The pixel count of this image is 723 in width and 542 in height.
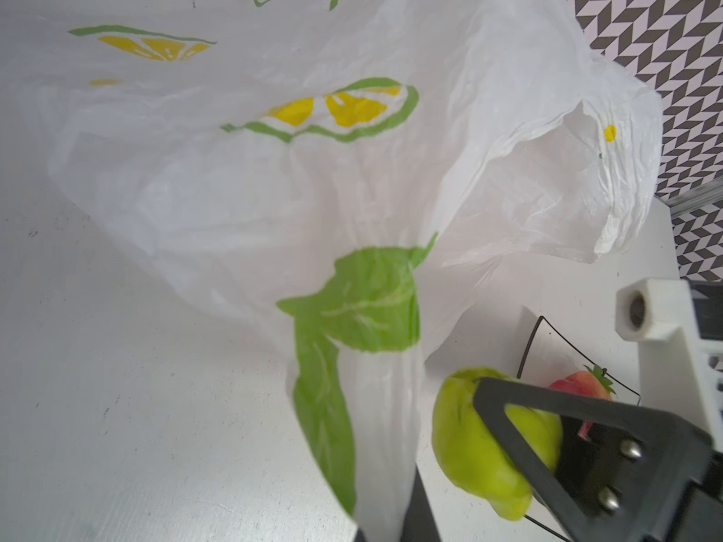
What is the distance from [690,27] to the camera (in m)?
0.415

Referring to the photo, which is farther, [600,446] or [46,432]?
[46,432]

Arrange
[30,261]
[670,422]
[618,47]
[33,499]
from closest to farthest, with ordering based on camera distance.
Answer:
[670,422] → [33,499] → [30,261] → [618,47]

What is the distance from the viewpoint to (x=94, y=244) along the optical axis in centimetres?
25.0

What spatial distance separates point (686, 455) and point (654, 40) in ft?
1.937

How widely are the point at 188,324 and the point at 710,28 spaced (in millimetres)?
733

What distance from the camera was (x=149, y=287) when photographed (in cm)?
25.6

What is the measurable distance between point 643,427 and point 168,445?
0.957 feet

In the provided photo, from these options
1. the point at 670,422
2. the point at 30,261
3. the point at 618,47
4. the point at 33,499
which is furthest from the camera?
the point at 618,47

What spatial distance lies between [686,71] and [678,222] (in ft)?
1.234

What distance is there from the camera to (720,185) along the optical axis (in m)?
0.608

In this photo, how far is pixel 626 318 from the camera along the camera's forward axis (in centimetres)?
16.5

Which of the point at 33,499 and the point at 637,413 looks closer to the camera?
the point at 637,413

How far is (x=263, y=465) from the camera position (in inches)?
9.83

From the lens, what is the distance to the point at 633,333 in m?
0.156

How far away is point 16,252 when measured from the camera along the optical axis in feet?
0.763

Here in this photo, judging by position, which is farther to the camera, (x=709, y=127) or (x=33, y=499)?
(x=709, y=127)

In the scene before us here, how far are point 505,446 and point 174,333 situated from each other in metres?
0.251

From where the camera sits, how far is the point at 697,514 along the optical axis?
9.7cm

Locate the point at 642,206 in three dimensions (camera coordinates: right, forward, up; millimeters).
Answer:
(194, 202, 42)

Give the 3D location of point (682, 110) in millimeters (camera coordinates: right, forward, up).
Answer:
(549, 505, 258)

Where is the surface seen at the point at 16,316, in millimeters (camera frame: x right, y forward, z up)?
(-241, 222, -31)

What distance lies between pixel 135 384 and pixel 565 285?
55.1cm
